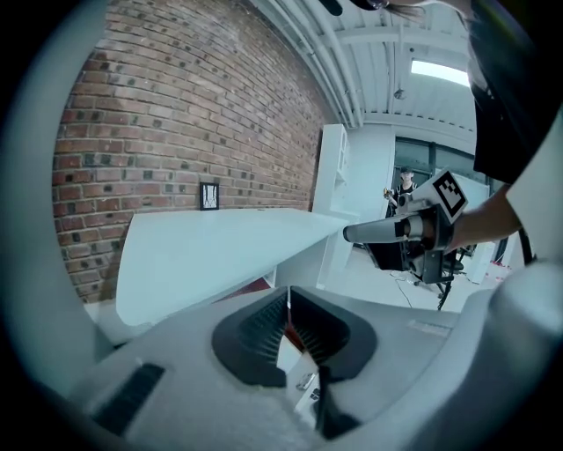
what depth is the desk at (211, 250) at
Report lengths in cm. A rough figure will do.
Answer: 27
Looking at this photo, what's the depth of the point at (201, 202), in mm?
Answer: 634
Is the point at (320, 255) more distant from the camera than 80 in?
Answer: no
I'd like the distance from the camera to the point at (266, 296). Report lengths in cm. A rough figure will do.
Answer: 9
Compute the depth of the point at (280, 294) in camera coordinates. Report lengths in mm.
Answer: 96
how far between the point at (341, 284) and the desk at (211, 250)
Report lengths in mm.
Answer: 1563
